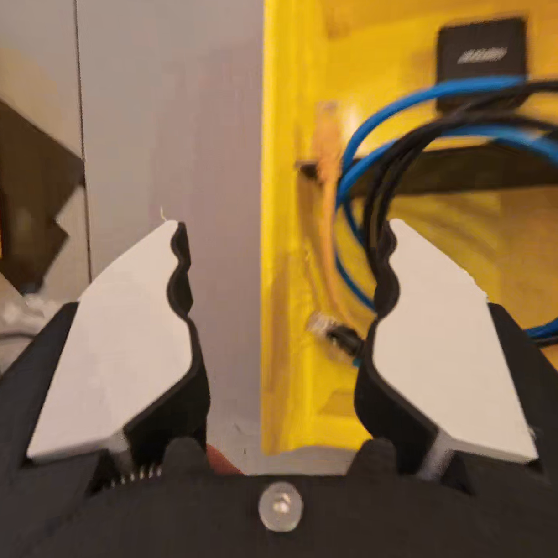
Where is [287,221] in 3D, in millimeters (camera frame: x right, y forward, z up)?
(5, 181, 30)

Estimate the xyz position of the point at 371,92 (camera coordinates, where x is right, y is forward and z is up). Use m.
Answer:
(0.067, 0.253, 0.135)

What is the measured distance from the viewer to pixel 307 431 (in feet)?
0.68

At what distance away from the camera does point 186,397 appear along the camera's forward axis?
0.235 feet

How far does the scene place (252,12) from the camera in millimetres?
291

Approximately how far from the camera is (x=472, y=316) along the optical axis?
0.08 metres

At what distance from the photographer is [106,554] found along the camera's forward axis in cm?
4.8

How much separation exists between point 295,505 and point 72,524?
1.14 inches

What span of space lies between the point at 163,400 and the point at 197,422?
0.048ft

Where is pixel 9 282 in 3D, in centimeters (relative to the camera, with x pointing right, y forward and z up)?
(-25.8, 35.7, -0.1)

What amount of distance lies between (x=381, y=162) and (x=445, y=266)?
8.7 centimetres

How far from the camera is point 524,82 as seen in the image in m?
0.14

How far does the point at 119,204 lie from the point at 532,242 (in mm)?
311

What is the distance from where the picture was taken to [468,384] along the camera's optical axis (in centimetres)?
7.0

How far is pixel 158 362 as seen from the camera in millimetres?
75

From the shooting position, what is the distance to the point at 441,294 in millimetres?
91
